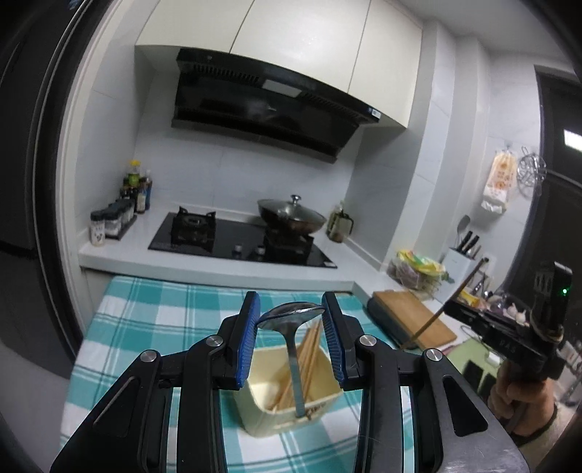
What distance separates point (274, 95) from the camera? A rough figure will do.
The camera is separated from point (274, 95) by 33 in.
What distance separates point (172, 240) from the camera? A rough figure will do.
The camera is separated from point (172, 240) by 30 in.
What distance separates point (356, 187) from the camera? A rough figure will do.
The camera is separated from point (356, 187) by 50 in.
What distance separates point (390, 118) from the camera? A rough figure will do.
The camera is separated from point (390, 118) by 35 in.
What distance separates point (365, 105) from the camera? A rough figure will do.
The camera is separated from point (365, 105) by 32 in.
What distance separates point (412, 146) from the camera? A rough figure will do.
The camera is separated from point (412, 146) by 35 in.
